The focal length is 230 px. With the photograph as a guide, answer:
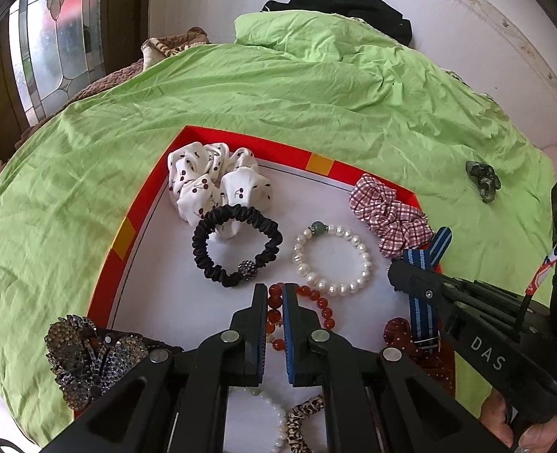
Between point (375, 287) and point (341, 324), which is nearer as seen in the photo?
point (341, 324)

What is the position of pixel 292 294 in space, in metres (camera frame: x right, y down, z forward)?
(0.007, 0.033, 0.108)

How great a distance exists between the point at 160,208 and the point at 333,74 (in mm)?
382

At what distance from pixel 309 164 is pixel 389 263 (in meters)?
0.12

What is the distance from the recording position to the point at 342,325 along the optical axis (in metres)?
0.15

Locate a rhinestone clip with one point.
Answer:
(89, 359)

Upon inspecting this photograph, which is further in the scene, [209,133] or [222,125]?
[222,125]

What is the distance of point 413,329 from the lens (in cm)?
13.2

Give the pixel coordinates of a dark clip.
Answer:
(483, 178)

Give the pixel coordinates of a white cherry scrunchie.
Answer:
(217, 184)

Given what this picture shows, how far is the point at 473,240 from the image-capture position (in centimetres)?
26.2

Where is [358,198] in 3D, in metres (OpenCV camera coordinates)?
(0.074, -0.026, 0.204)

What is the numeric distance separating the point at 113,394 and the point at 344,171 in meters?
0.25

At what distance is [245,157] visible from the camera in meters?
0.19

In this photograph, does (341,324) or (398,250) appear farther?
(398,250)

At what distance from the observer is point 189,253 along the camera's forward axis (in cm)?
15.6

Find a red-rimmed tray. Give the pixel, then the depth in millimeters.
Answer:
(132, 238), 140 millimeters

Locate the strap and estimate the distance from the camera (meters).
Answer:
(421, 310), 0.130 meters

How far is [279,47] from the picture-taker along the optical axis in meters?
0.41

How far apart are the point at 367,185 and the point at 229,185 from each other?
4.93 inches

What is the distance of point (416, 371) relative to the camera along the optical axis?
5.4 cm

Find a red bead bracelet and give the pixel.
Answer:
(316, 299)

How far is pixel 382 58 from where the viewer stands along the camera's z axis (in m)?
0.37
